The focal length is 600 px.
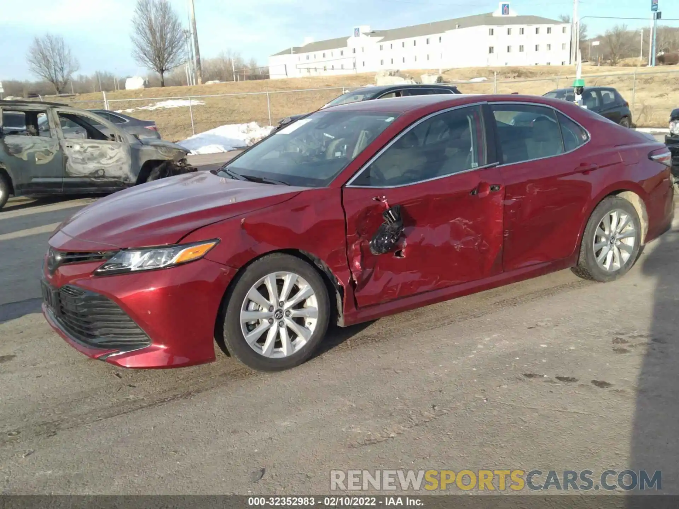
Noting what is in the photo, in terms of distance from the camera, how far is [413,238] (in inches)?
161

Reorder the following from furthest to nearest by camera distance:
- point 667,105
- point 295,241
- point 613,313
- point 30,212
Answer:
point 667,105 → point 30,212 → point 613,313 → point 295,241

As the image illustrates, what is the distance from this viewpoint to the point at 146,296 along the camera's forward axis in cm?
334

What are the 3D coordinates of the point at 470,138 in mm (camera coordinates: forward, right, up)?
(4516, 985, 871)

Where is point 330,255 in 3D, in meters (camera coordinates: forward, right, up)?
(3.82, -0.06, -0.01)

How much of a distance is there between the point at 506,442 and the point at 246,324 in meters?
1.62

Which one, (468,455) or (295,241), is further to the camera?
(295,241)

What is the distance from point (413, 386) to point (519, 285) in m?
2.23

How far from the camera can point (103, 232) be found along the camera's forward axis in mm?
3625

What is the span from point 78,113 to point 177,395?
8256 millimetres

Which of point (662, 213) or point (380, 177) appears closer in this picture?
point (380, 177)

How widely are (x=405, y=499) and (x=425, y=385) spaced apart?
1.04 metres

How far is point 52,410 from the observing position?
3420 mm

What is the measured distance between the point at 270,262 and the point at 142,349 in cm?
89

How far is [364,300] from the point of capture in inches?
157

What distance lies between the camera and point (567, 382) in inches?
142

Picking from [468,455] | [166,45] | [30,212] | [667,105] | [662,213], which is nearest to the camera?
[468,455]

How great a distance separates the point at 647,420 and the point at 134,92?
43.4 meters

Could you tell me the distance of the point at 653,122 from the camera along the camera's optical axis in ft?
75.5

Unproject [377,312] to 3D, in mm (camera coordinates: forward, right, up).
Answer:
(4051, 256, -390)

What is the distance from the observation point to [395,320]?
15.4 feet

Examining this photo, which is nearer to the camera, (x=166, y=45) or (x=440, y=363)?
(x=440, y=363)

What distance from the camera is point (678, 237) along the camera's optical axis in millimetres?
6891
